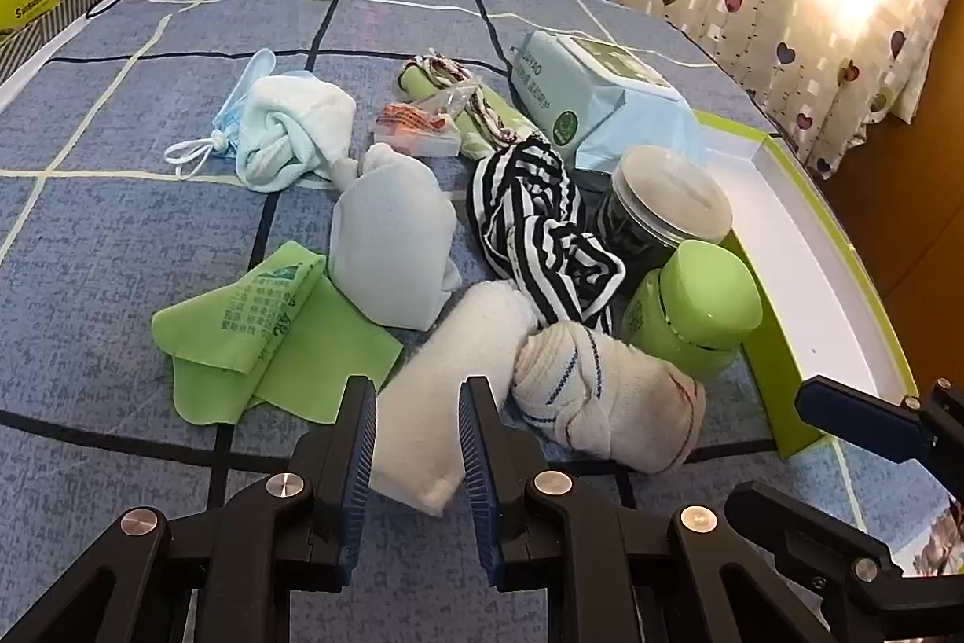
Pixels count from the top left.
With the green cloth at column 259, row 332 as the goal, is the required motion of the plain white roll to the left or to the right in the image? Left.
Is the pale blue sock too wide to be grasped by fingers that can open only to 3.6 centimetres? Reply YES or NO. YES.
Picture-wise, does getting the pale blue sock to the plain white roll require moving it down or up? Down.
